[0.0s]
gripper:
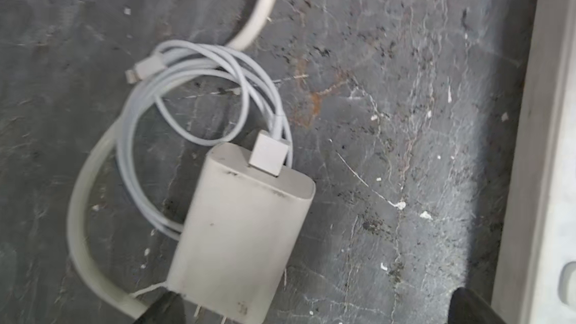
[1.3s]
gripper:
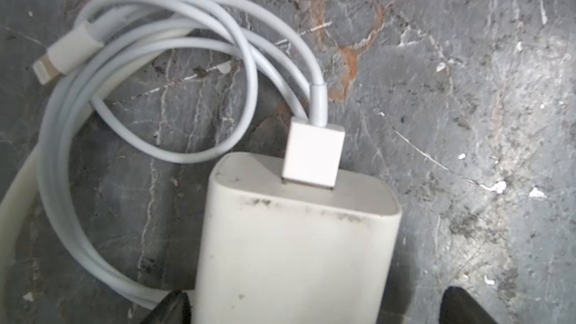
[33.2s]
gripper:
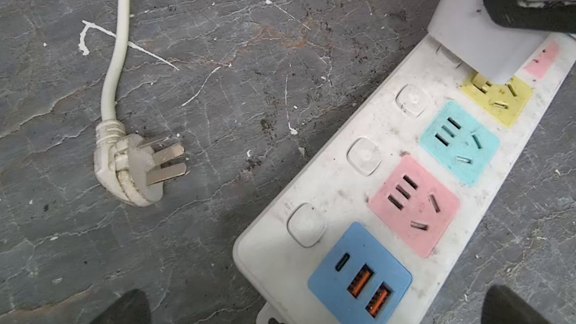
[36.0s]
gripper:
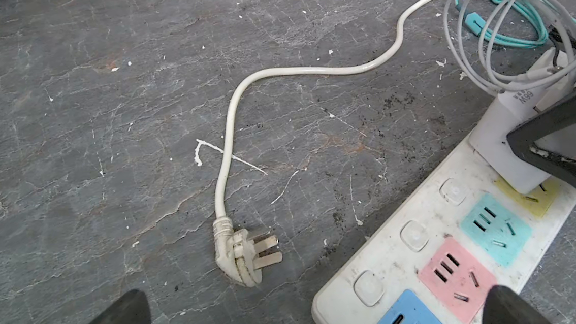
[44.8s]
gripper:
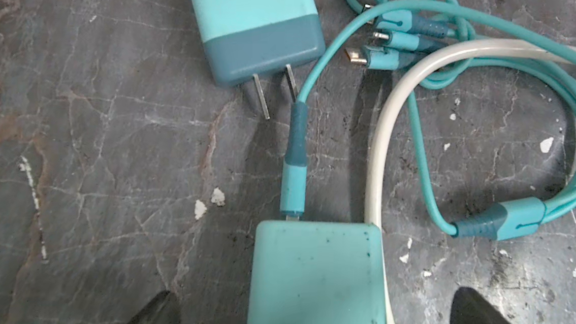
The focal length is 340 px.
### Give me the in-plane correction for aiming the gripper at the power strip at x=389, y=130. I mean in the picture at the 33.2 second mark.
39 mm right, then 4 mm up

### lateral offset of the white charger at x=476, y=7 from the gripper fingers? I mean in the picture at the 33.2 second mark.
75 mm right

